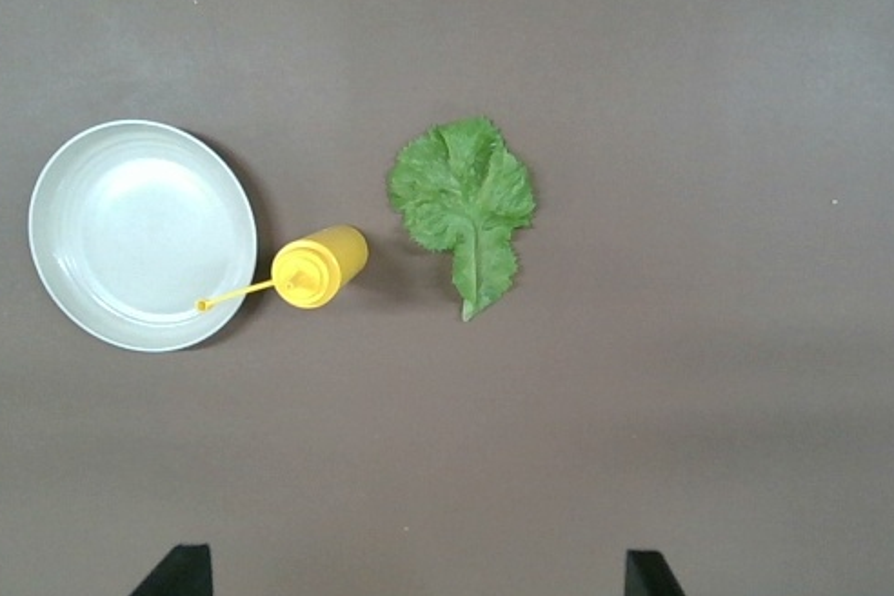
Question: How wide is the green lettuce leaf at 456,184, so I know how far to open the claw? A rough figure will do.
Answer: 11 centimeters

